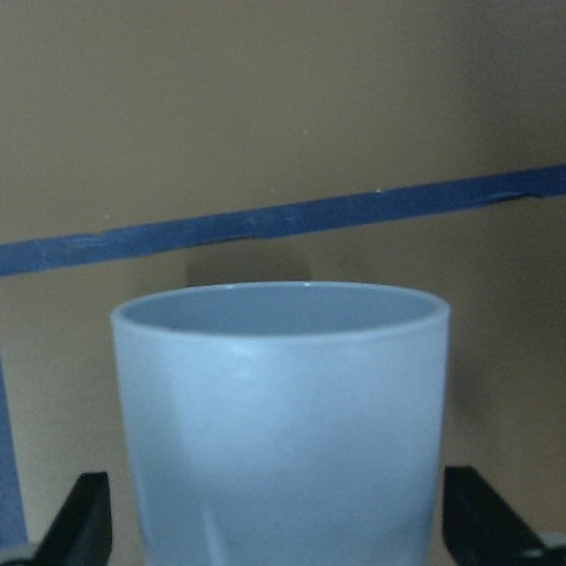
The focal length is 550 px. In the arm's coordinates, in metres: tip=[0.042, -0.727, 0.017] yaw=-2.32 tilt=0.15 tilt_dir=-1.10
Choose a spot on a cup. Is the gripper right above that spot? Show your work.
Cup: pixel (283, 425)
Going straight down, the gripper lands at: (273, 482)
Gap right in the image ≈ -0.002 m
Gap up in the image ≈ 0.027 m
Image right, in the arm's axes = (cos(yaw), sin(yaw)) = (cos(-2.32), sin(-2.32)) = (-0.681, -0.732)
Image up, in the arm's axes = (-sin(yaw), cos(yaw)) = (0.732, -0.681)
Move = gap right * image right + gap up * image up = -0.002 * (-0.681, -0.732) + 0.027 * (0.732, -0.681) = (0.021, -0.017) m
Target = tip + move = (0.042, -0.727) + (0.021, -0.017) = (0.063, -0.744) m
Distance to move = sqrt(0.021^2 + (-0.017)^2) = 0.027 m
Lined up (within 0.02 m)? 0.027 >= 0.02, so no
